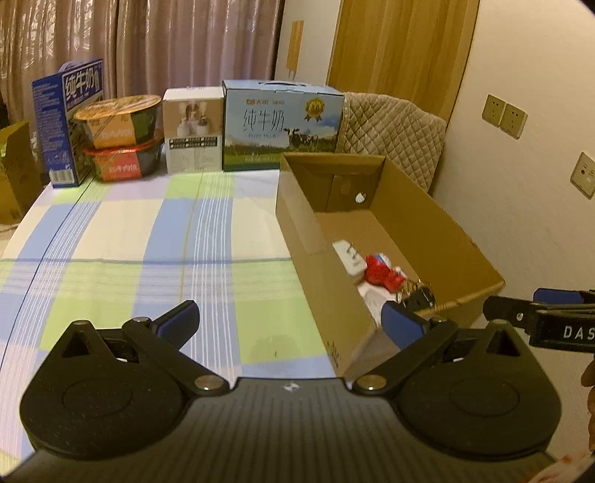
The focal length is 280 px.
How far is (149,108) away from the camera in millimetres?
472

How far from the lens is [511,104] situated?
0.574 m

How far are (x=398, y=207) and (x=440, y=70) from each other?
2.032ft

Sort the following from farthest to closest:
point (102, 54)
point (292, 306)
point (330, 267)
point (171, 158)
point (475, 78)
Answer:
1. point (102, 54)
2. point (475, 78)
3. point (171, 158)
4. point (292, 306)
5. point (330, 267)

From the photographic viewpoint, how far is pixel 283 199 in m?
0.462

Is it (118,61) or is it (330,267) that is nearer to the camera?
(330,267)

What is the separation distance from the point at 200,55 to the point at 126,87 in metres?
0.429

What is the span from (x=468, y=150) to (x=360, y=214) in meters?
0.571

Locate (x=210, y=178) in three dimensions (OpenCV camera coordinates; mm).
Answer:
(-183, -129, 604)

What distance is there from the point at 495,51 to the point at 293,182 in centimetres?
85.9

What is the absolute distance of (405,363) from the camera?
0.067 meters

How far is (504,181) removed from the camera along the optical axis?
65.7cm

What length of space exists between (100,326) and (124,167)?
1.228 feet

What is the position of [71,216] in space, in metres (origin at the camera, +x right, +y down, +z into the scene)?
(-0.453, -0.039, 0.441)

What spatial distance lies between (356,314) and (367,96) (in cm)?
68.3

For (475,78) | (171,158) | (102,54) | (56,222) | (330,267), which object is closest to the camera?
(330,267)

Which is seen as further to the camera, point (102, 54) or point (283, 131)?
point (102, 54)

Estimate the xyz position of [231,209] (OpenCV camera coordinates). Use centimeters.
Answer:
(-11.5, -5.1, 52.9)

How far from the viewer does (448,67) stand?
70.4cm

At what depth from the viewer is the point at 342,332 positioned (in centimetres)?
27.9

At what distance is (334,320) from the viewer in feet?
0.970

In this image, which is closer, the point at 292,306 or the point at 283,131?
the point at 292,306

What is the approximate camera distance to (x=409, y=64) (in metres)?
0.686
